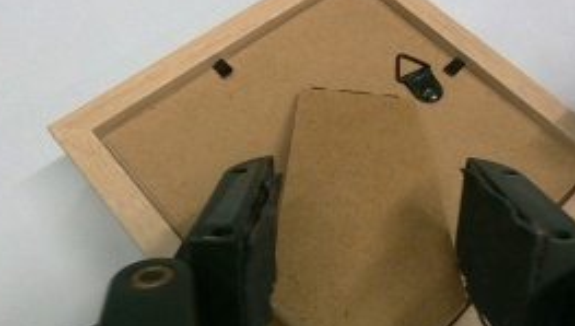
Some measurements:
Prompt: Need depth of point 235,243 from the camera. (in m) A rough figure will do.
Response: Roughly 0.07 metres

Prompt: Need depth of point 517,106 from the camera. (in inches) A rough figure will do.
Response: Roughly 6 inches

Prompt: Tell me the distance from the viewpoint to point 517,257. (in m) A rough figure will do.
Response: Roughly 0.07 metres

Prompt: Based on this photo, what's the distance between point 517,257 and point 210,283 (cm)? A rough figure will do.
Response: Roughly 5 centimetres

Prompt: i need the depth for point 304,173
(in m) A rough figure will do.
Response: Roughly 0.13 metres

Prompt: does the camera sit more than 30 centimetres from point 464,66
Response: Nope

